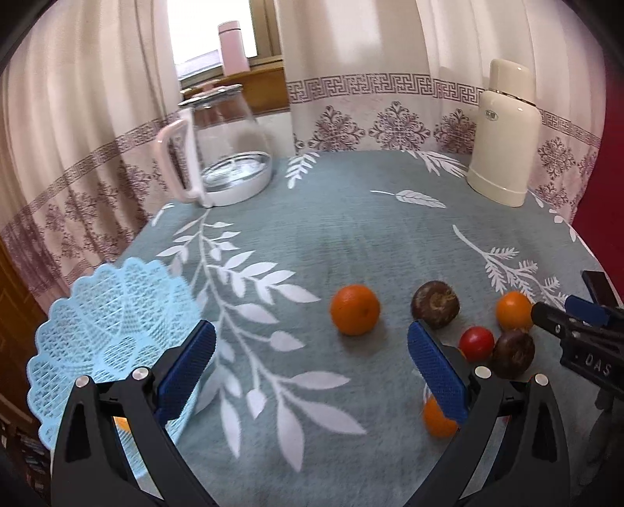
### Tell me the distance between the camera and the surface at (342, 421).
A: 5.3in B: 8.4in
A: 5.3in

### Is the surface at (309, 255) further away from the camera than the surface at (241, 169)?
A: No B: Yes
A: No

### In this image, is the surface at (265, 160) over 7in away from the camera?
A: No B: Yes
B: Yes

